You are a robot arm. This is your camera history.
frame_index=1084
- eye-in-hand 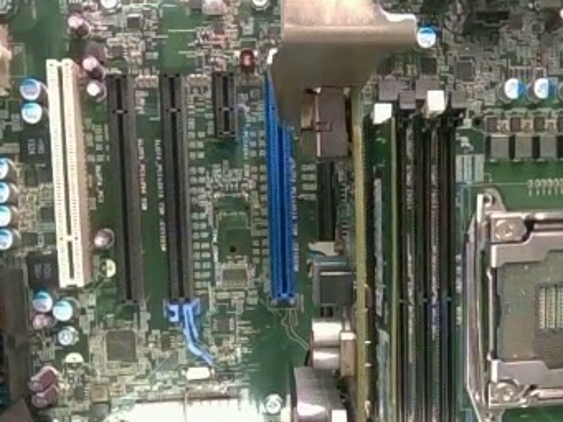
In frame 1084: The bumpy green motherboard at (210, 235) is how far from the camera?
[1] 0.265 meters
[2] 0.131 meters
1
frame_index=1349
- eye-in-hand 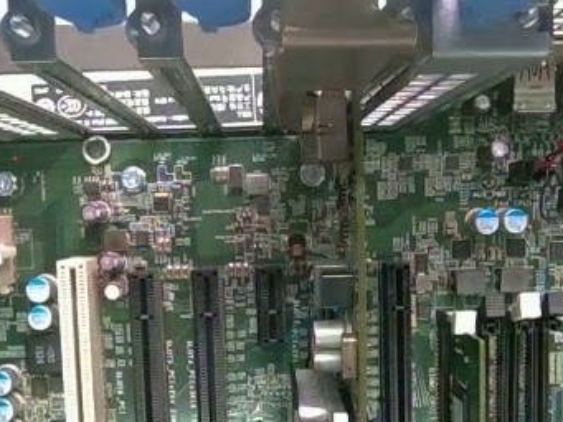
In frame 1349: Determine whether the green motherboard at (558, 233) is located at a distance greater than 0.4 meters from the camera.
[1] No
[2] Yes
1
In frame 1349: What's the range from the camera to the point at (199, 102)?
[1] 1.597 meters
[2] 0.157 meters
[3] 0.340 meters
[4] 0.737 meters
2
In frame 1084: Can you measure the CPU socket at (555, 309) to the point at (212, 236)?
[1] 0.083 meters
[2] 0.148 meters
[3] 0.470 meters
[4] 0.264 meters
2
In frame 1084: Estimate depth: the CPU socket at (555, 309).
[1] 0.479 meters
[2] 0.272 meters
2
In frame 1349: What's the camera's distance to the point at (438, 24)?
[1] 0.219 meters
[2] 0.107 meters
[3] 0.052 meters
2
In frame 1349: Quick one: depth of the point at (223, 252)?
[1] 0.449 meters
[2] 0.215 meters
2
